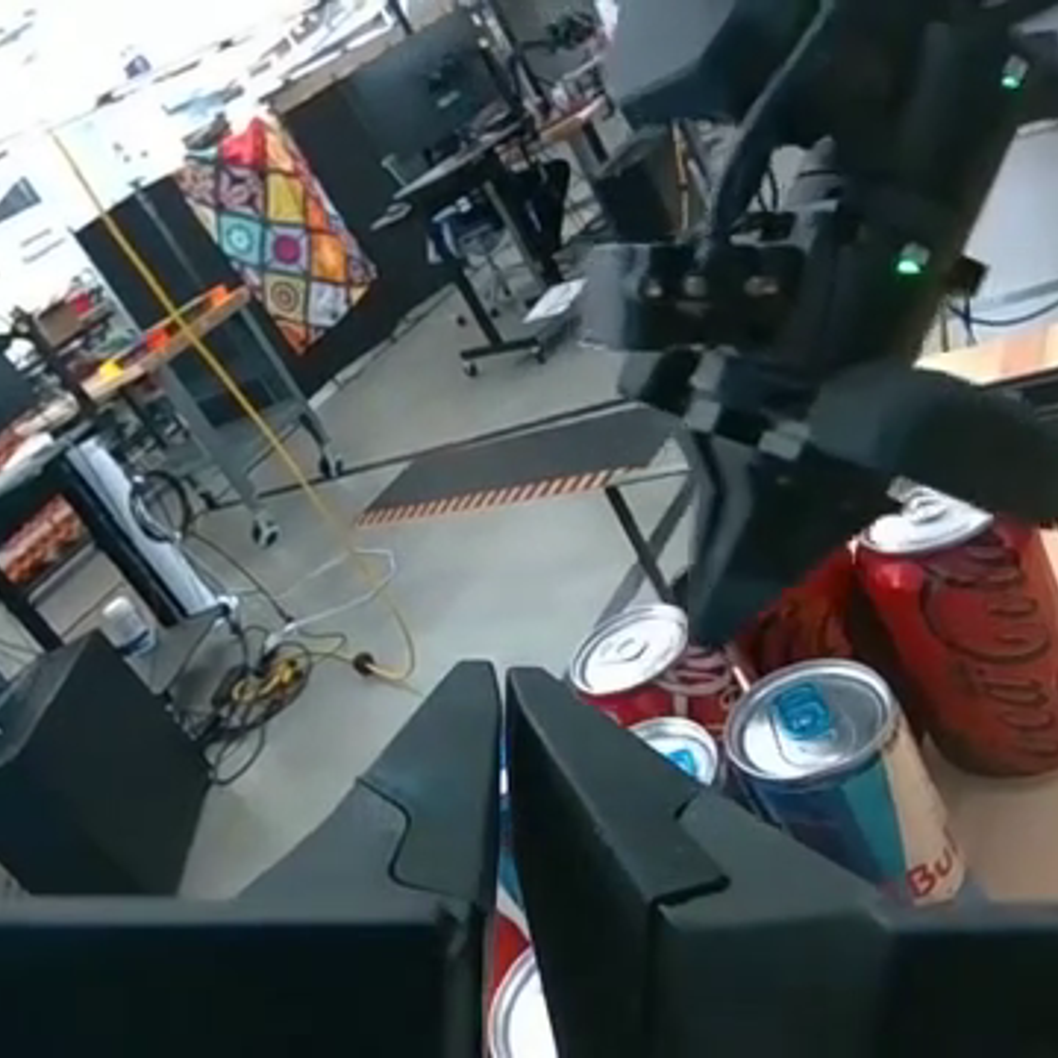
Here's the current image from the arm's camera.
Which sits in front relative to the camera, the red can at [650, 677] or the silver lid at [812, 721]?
The silver lid, by the look of it.
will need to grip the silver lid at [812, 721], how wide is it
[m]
Somewhere near 0.051m.
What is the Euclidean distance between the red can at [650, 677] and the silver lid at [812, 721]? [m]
Around 0.087m, point to point.
